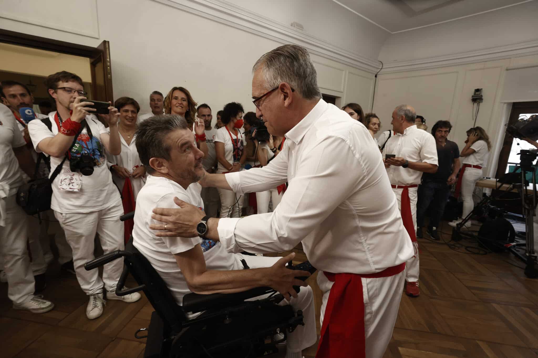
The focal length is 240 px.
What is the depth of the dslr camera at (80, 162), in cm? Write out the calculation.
Endpoints: (69, 163), (95, 163)
Actual span ~ 17.8 cm
Span in the image = 95 - 69 = 26 px
Depth = focal length * actual span / span in the image = 240 * 17.8 / 26 = 164.3 cm
